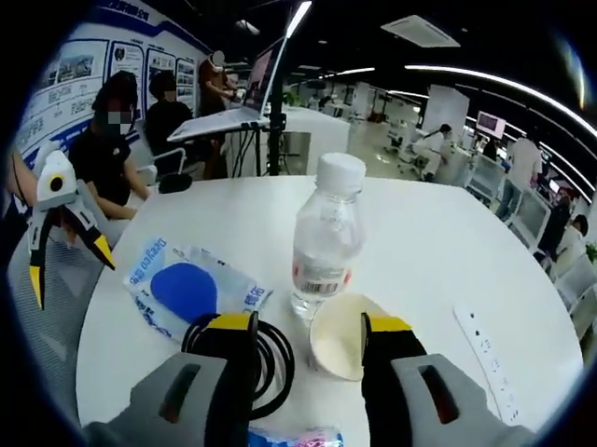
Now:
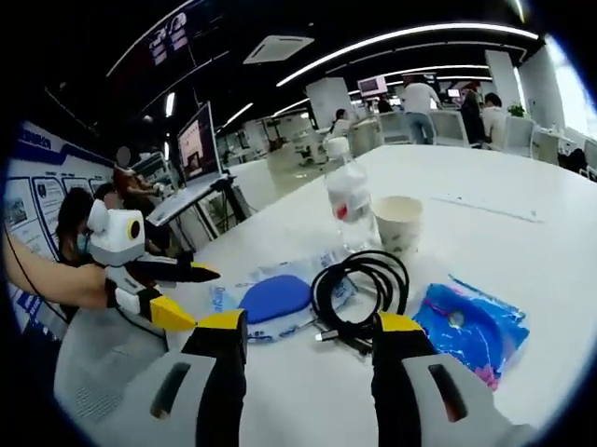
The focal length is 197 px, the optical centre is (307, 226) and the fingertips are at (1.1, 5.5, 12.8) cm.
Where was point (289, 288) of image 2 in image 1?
[200, 293]
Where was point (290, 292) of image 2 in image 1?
[196, 298]
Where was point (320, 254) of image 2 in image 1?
[257, 284]
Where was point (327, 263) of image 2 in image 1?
[251, 301]
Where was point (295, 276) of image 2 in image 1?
[215, 285]
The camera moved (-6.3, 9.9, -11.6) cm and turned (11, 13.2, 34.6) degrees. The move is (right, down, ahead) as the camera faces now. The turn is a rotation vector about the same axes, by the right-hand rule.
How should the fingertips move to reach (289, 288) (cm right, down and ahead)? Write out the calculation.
Match in image 1: (200, 293)
Lens distortion: too large to triangulate
Estimated depth ≈ 26.4 cm
Right of the camera ≈ -2.5 cm
Down from the camera ≈ 8.6 cm
Offset = (right, down, depth) - fingertips = (-2.5, 8.6, 26.4) - (1.1, 5.5, 12.8) = (-3.6, 3.1, 13.6) cm
Would closing now pinch that exact spot? no
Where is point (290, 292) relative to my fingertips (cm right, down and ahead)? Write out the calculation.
Match in image 1: (196, 298)
Lens distortion: too large to triangulate
Estimated depth ≈ 25.7 cm
Right of the camera ≈ -2.4 cm
Down from the camera ≈ 9.0 cm
Offset = (right, down, depth) - fingertips = (-2.4, 9.0, 25.7) - (1.1, 5.5, 12.8) = (-3.5, 3.5, 12.9) cm
Would closing now pinch that exact spot? no
